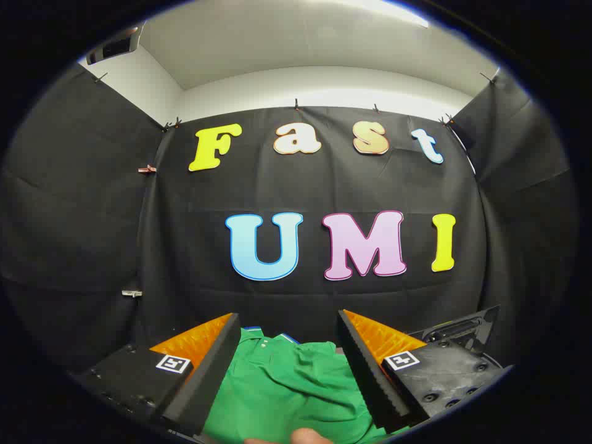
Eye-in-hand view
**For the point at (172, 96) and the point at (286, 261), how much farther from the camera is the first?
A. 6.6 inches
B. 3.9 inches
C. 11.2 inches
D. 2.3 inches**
C

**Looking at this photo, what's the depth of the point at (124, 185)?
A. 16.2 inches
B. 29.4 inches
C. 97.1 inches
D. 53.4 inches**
B

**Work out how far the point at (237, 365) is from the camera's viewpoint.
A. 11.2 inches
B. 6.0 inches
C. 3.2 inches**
A

